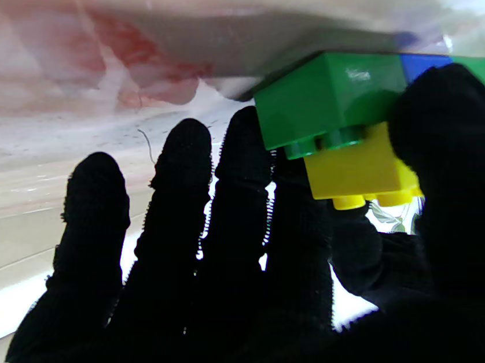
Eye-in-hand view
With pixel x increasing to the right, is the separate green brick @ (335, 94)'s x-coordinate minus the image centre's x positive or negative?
positive
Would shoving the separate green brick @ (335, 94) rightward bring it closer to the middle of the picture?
no
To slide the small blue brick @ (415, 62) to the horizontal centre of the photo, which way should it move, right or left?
left
